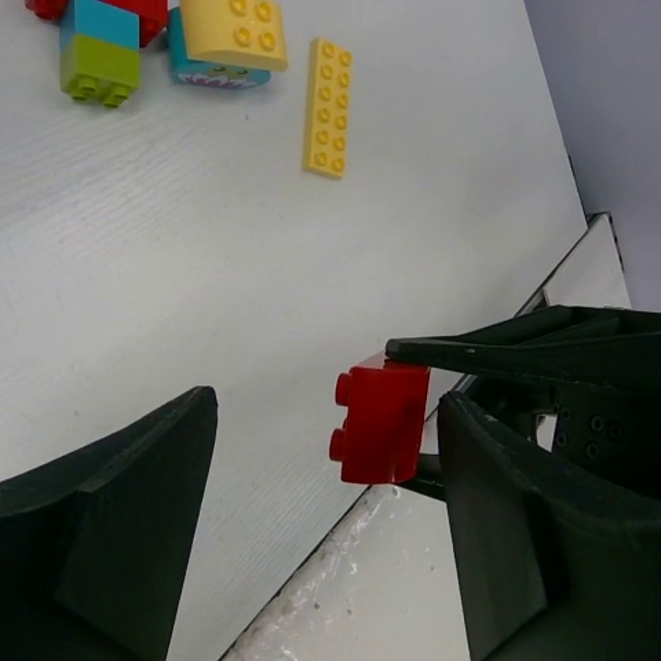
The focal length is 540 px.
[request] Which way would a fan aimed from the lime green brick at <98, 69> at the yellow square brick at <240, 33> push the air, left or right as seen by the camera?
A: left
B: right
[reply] B: right
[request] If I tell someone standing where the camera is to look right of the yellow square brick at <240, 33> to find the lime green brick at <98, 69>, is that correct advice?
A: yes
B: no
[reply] B: no
